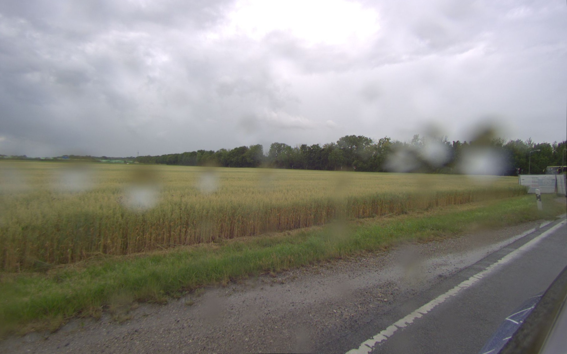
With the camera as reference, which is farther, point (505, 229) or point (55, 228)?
point (505, 229)

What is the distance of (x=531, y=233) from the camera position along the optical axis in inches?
297

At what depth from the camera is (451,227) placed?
24.8 feet

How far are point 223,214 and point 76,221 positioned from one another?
3270 millimetres

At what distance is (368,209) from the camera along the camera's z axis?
11540 mm

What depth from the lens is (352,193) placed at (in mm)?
11349

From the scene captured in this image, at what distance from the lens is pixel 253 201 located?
853 centimetres

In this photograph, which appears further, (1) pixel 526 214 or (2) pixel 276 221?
(1) pixel 526 214

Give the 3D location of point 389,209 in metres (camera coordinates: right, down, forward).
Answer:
(4.67, 1.48, 12.42)

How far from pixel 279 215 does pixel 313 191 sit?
2977 millimetres

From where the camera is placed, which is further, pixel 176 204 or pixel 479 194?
pixel 479 194

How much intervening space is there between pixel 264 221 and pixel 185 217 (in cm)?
225

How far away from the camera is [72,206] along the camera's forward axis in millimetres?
6400

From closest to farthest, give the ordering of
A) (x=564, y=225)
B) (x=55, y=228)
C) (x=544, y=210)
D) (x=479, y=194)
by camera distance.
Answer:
(x=55, y=228) → (x=564, y=225) → (x=544, y=210) → (x=479, y=194)

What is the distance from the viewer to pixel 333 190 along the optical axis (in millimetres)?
12131

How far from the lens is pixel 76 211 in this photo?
598 centimetres

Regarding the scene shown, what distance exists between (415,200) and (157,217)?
12142 millimetres

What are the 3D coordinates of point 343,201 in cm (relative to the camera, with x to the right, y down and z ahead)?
(226, 95, 1037)

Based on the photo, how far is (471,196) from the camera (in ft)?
62.4

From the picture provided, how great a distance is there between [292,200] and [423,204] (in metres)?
8.64

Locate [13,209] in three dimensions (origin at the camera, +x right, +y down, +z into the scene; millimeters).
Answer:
(-5372, 688, 5919)

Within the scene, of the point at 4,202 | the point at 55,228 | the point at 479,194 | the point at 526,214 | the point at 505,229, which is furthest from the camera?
the point at 479,194

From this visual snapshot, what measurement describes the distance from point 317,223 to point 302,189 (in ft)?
9.36
